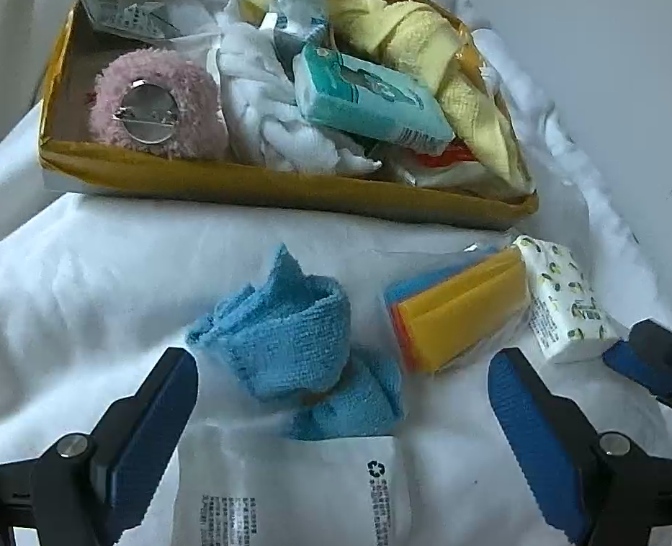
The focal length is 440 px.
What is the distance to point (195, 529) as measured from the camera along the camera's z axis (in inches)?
4.24

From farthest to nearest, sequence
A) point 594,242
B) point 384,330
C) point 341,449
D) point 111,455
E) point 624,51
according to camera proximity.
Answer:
point 624,51
point 594,242
point 384,330
point 341,449
point 111,455

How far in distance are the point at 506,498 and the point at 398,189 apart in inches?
5.85

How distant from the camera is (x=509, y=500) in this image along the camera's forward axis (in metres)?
0.155

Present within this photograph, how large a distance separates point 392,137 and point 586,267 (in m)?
0.348

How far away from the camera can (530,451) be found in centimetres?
8.6

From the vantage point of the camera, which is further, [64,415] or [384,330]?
[384,330]

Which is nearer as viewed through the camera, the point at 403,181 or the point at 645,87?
the point at 403,181

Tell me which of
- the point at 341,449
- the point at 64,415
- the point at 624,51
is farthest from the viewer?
the point at 624,51

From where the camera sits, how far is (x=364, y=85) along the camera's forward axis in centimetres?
19.4

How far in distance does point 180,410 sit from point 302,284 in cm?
5.4

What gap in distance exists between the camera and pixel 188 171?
0.528ft

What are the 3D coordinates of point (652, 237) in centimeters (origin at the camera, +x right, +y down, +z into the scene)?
(99.4, -8.9, 113.0)

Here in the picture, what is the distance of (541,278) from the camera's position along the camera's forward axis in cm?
22.0

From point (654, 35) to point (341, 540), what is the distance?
156.6 cm

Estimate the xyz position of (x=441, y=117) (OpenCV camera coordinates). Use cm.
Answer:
(5.2, -7.6, 20.5)

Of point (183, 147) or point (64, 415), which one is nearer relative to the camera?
point (64, 415)

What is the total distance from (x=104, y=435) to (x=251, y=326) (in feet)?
0.194

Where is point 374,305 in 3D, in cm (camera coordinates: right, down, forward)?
(1.6, 1.3, 18.1)

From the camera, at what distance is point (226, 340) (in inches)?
4.99

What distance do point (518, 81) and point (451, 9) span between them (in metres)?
0.272

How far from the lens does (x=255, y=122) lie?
18.3cm

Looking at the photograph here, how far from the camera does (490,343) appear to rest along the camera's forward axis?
0.201m
